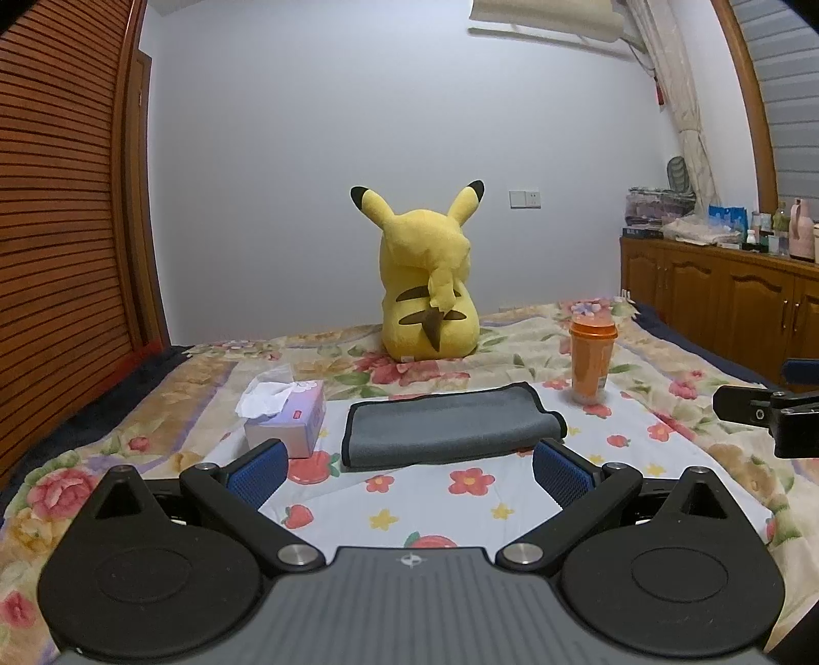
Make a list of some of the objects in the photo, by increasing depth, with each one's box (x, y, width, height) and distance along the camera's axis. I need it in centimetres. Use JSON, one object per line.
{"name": "tissue box", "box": [245, 381, 81, 77], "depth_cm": 48.5}
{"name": "gray cloth mat", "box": [341, 383, 226, 87], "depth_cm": 52.5}
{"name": "orange plastic cup", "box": [569, 315, 49, 90], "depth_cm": 54.8}
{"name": "yellow Pikachu plush toy", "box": [351, 181, 133, 181], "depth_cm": 83.6}
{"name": "white light switch", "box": [509, 191, 18, 18], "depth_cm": 179.1}
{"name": "white light switch", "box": [526, 191, 15, 17], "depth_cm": 179.4}

